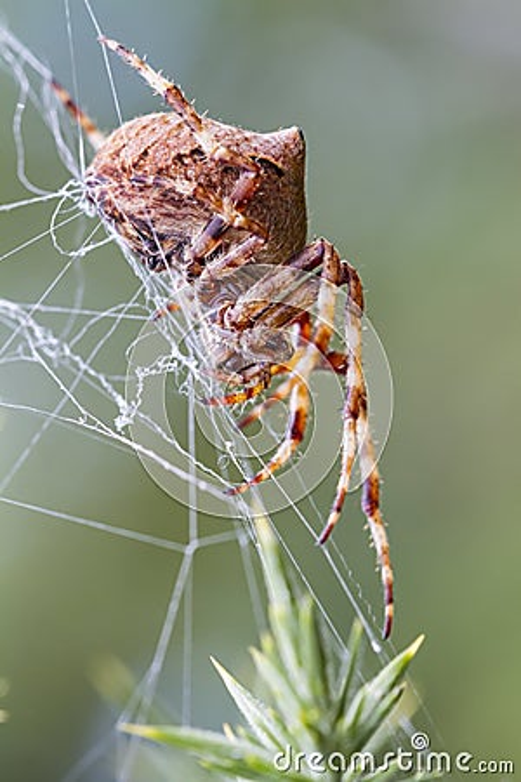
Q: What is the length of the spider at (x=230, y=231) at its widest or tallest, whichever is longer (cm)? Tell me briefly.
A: From one end to the other, the spider at (x=230, y=231) is roughly 3.0 centimetres.
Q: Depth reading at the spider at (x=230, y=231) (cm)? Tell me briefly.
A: The spider at (x=230, y=231) appears at a camera distance of 6.8 centimetres.
